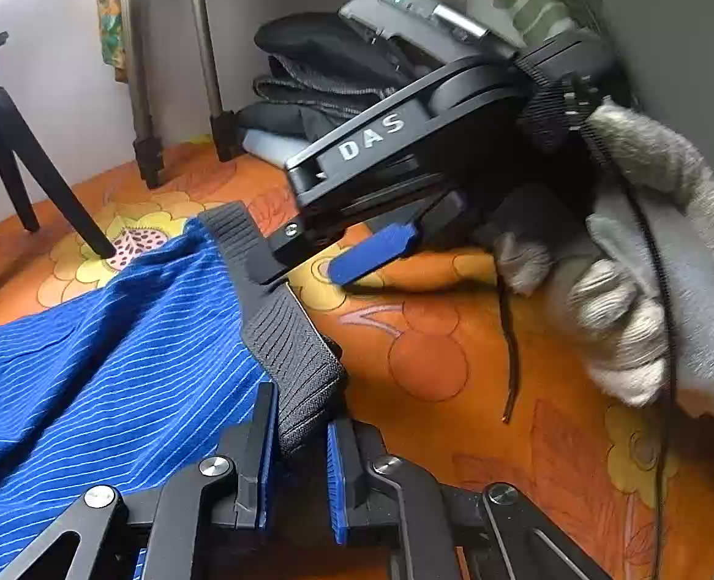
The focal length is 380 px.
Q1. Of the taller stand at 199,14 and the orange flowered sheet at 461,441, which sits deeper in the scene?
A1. The taller stand sits farther back.

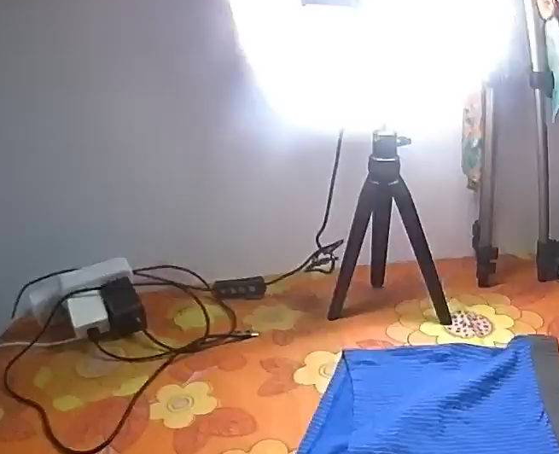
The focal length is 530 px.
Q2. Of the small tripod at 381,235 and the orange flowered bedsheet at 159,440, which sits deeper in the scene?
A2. The small tripod sits farther back.

